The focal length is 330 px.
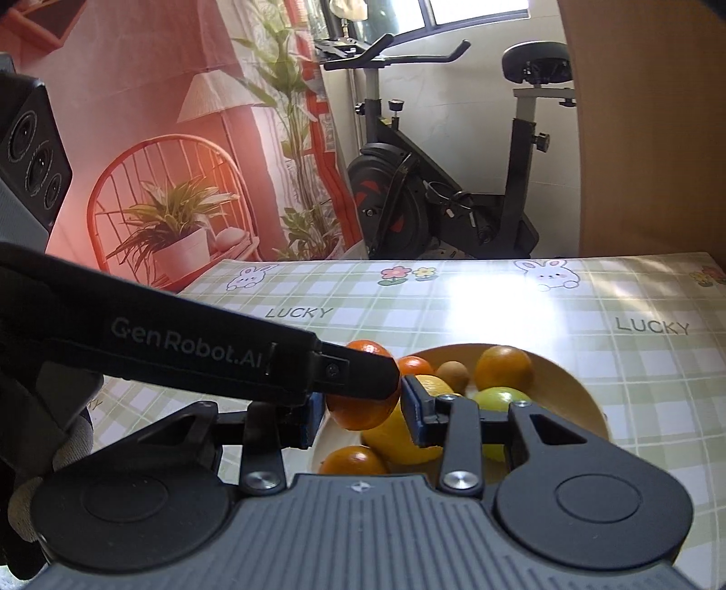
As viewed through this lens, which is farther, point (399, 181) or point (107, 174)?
point (399, 181)

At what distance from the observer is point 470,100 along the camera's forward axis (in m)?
1.07

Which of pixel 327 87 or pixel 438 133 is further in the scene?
pixel 438 133

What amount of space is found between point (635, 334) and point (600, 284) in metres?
0.10

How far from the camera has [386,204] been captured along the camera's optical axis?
4.011 ft

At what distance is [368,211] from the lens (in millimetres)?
1328

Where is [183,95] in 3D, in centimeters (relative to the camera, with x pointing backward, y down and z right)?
(-61.0, -47.8, -41.6)

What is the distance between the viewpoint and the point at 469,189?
4.190ft

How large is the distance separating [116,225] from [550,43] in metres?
1.01

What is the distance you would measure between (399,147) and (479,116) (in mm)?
351

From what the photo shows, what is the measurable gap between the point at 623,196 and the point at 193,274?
861mm

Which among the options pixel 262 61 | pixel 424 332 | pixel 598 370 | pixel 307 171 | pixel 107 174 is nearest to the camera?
pixel 598 370

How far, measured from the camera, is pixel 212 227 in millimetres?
736

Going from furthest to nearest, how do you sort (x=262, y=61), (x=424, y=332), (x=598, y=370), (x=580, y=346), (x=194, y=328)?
(x=262, y=61)
(x=424, y=332)
(x=580, y=346)
(x=598, y=370)
(x=194, y=328)

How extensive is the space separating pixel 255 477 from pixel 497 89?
130.6cm

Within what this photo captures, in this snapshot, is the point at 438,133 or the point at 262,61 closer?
the point at 262,61

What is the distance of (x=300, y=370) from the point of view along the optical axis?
71 mm

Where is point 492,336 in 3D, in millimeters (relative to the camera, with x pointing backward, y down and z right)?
(-298, 35, 123)

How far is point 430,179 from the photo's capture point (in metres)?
1.07

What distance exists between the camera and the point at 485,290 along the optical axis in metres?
0.36

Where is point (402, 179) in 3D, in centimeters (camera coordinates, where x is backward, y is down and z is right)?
(-110.1, -40.9, 14.4)

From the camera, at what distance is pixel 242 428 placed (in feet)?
0.26

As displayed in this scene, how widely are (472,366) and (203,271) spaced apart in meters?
0.67
